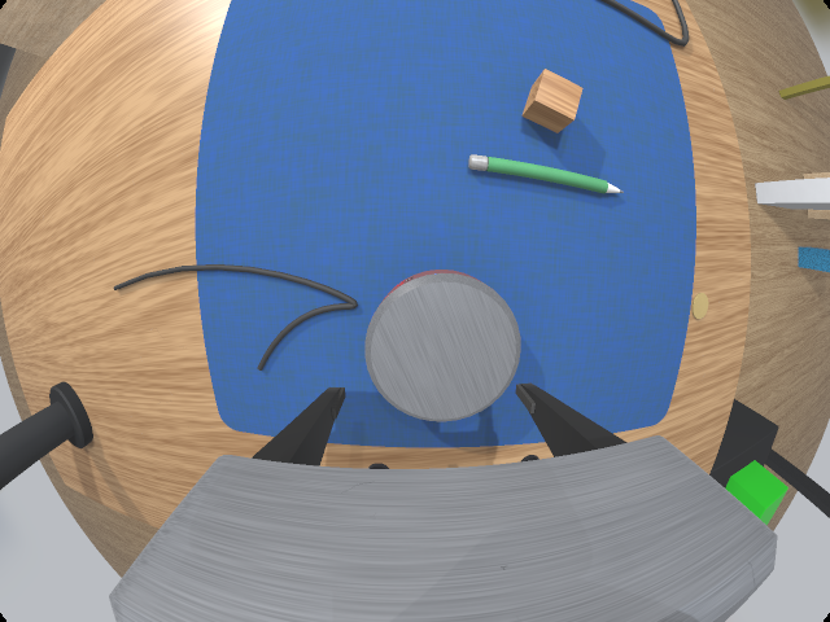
- sideways offset the point at (260, 23) vs gripper
(Unit: cm) No need to be exact. Format: JSON Positive means right.
- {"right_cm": -13}
- teleop check: sideways distance from claw to the pen? (Unit: cm) No need to be exact. Format: JSON Count right as positive.
- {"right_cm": 7}
- Say whether the arm needs to shift left or right to align with the block. Format: JSON
- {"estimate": "right"}
- Am I closer to the can or to the coin? Format: JSON
- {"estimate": "can"}
